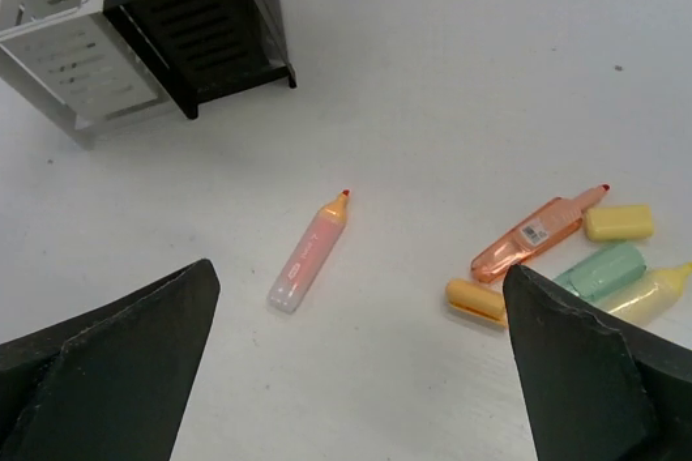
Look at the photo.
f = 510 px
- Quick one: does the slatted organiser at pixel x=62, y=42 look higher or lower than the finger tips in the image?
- The slatted organiser at pixel x=62, y=42 is higher in the image.
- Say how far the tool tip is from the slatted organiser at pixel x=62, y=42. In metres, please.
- Around 0.381 m to the slatted organiser at pixel x=62, y=42.
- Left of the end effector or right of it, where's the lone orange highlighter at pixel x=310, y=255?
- left
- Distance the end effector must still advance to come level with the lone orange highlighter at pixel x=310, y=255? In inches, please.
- Still 5.4 in.
